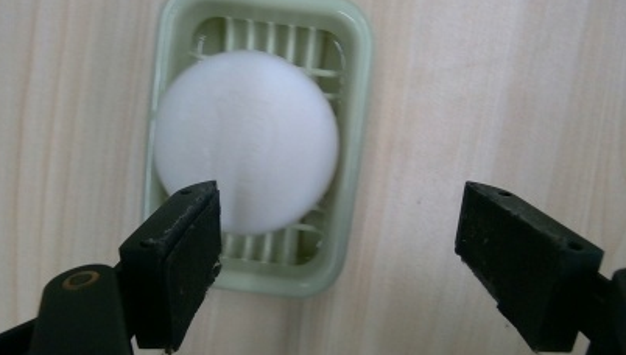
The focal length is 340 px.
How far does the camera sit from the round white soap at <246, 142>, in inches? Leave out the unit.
5
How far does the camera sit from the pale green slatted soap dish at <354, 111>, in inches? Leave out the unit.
6
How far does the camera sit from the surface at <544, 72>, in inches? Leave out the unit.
6
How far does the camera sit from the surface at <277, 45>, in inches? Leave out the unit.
6
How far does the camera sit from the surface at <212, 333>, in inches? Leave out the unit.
7
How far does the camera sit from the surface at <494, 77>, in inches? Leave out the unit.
6
